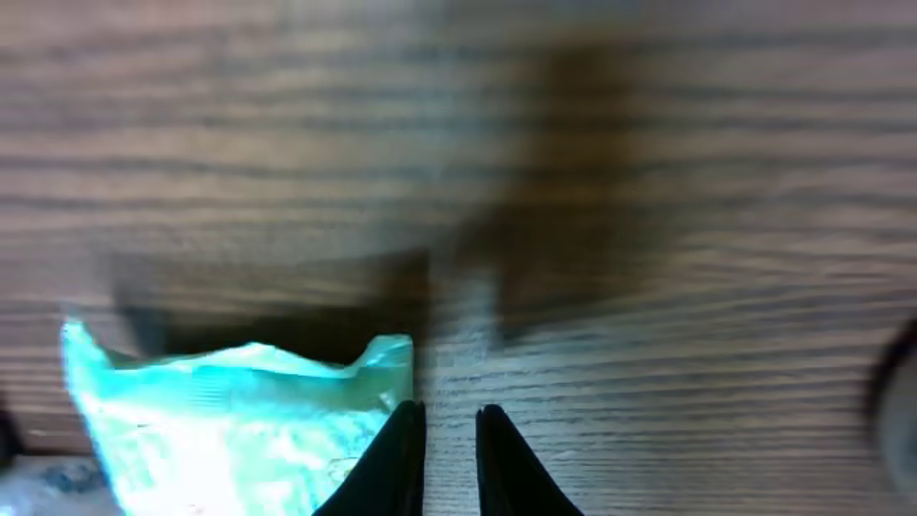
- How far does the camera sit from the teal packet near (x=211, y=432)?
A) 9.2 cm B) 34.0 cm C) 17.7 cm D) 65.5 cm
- A) 9.2 cm
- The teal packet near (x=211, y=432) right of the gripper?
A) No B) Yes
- A) No
